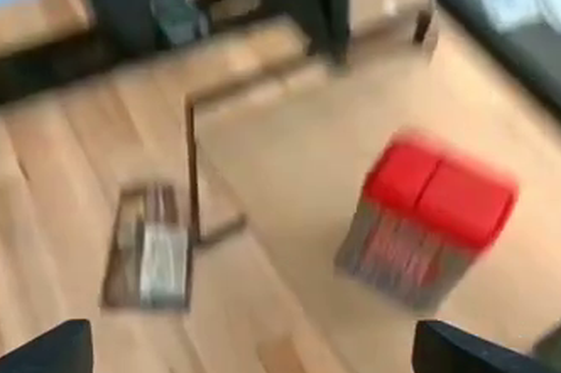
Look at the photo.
Which side would I find the packet at (149, 245) on relative to my fingers, left or right?
left
How far past the fingertips, in the pointing direction, is the packet at (149, 245) (inches)? Just the number.
14.8
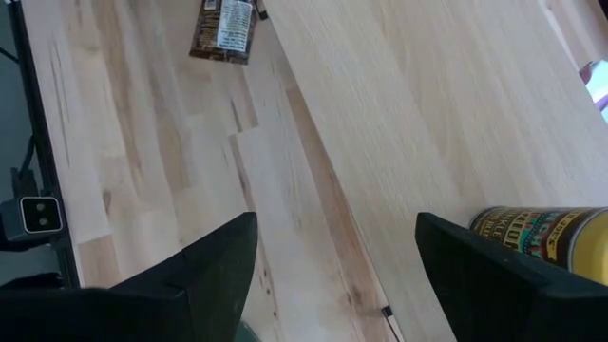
Which side would I find the yellow jar at (537, 237) on relative to my fingers, left or right?
right
How far past the fingertips, in the pointing direction, is the yellow jar at (537, 237) (inches)? Just the number.
1.2
